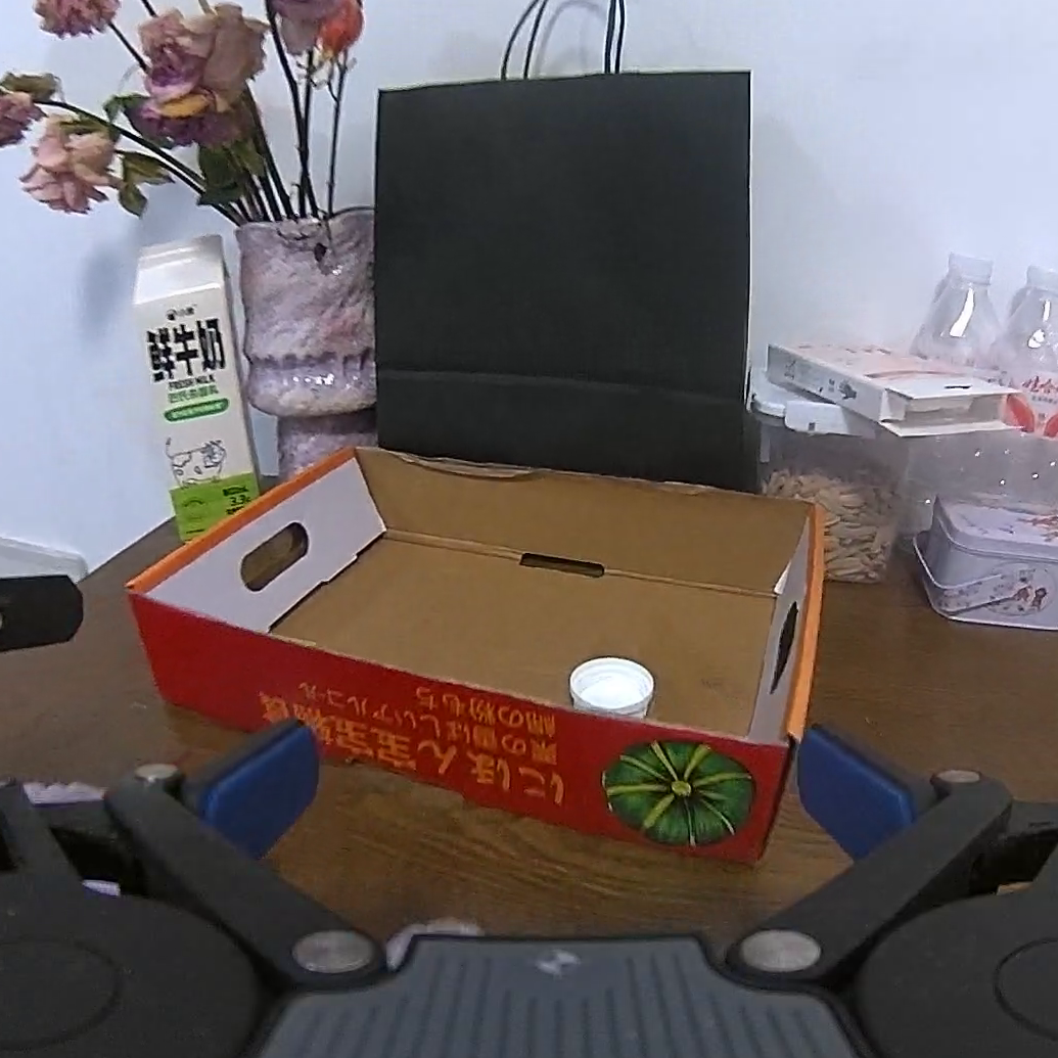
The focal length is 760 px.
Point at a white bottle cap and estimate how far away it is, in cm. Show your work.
Location: (611, 686)
Endpoints: (569, 686), (653, 686)
Size in pixels = 653 - 569 = 84 px
True size ≈ 4.1 cm
Distance from the camera = focal length * true size / size in pixels = 760 * 4.1 / 84 = 37.1 cm
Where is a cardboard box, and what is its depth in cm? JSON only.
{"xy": [913, 396], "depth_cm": 37.5}
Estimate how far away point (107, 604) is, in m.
0.473
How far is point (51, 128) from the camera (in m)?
0.373
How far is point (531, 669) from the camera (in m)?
0.416
